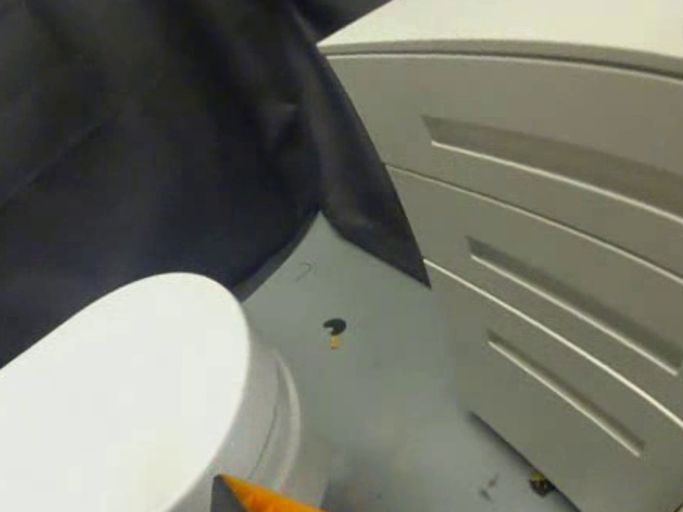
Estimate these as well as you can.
For the pale grey floor seen at (411, 425) versus the surface at (366, 28), the deeper object is the pale grey floor seen at (411, 425).
In camera coordinates, the surface at (7, 328) has a depth of 89.6 centimeters.
Out of the surface at (371, 500) and the surface at (183, 177), the one further from the camera is the surface at (183, 177).
Of the surface at (286, 8) and the surface at (294, 222), the lower depth value goes to the surface at (286, 8).
The camera depth at the surface at (224, 61) is 108.9 centimeters.
A straight line from the pale grey floor seen at (411, 425) to the surface at (183, 177) would be 74.9 centimeters long.
